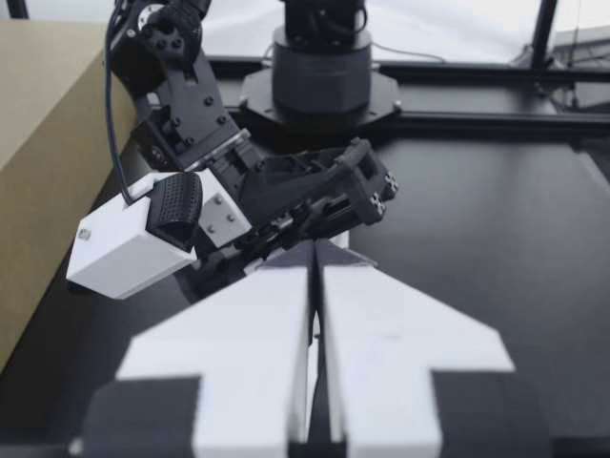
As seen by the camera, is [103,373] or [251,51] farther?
[251,51]

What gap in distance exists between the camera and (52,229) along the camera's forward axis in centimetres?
51.4

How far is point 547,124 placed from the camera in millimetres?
747

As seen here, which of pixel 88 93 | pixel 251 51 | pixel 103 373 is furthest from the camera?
pixel 251 51

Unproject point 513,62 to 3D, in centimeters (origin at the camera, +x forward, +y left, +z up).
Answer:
(88.9, -27.7, 23.9)

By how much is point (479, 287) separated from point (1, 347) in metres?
0.38

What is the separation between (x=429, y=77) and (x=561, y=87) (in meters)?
0.19

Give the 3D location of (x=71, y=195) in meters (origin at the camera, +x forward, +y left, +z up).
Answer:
(0.550, 0.229, 0.028)

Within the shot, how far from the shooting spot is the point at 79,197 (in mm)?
569

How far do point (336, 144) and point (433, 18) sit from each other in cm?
40.0

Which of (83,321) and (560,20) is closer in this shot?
(83,321)

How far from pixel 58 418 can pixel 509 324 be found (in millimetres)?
340

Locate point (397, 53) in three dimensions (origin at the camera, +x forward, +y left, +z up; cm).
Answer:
(91.3, -11.1, 25.8)

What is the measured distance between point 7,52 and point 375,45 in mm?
529

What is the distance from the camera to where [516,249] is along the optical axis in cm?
56.3

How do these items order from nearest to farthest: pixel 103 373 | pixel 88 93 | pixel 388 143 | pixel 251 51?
pixel 103 373, pixel 88 93, pixel 388 143, pixel 251 51

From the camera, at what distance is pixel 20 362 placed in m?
0.45

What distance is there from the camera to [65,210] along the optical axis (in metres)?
0.54

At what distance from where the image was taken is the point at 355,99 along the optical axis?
2.403 feet

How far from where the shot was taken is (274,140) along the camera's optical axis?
0.72 metres

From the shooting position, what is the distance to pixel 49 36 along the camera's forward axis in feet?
2.05

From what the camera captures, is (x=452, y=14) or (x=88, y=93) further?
(x=452, y=14)

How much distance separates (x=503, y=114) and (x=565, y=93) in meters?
0.15
